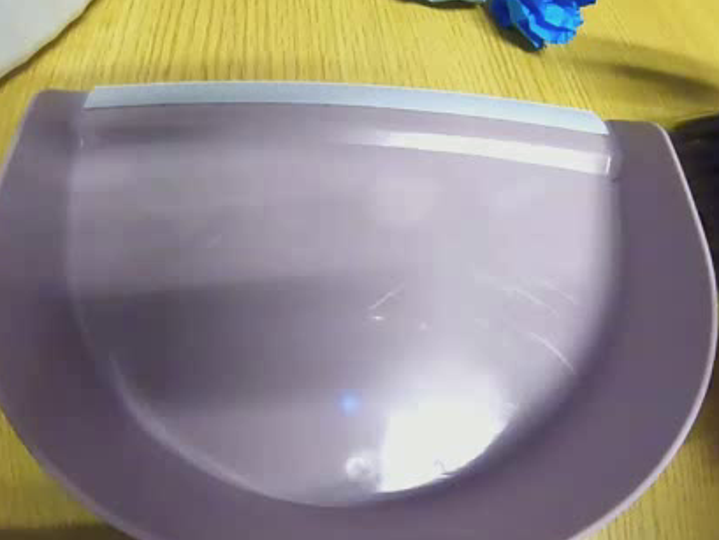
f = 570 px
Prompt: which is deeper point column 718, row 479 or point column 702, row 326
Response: Point column 718, row 479

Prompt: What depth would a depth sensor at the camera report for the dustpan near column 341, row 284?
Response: ~16.5 cm

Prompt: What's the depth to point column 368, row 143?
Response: ~17.8 cm

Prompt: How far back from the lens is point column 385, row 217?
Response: ~17.2 cm

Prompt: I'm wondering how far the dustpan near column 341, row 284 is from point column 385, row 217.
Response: ~2.8 cm

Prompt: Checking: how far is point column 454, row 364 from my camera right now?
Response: ~15.8 cm

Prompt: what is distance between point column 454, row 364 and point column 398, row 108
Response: ~9.3 cm

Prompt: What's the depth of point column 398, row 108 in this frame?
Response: ~17.5 cm

